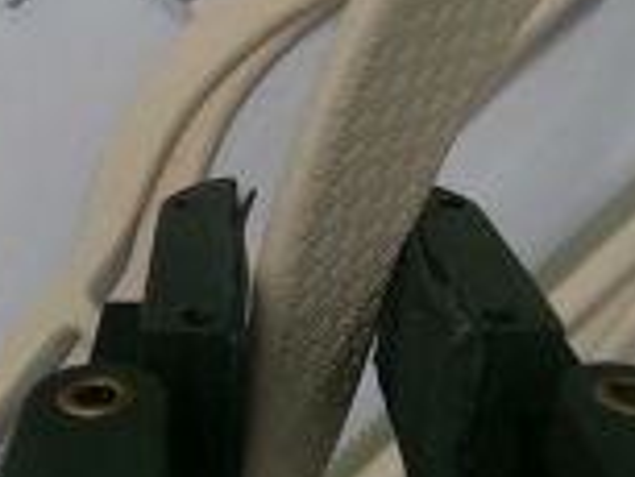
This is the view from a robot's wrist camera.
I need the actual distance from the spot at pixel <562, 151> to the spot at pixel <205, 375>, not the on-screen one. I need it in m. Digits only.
0.147
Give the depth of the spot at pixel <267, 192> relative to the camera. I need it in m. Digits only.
0.217
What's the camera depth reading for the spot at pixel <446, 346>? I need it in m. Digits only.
0.082
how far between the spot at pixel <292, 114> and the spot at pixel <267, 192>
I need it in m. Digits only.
0.023
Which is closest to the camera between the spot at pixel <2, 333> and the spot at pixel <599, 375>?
spot at pixel <599, 375>
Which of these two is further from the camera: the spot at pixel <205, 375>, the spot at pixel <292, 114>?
spot at pixel <292, 114>
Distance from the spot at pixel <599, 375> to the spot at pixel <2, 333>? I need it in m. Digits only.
0.171
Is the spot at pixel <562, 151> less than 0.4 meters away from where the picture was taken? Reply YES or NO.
YES
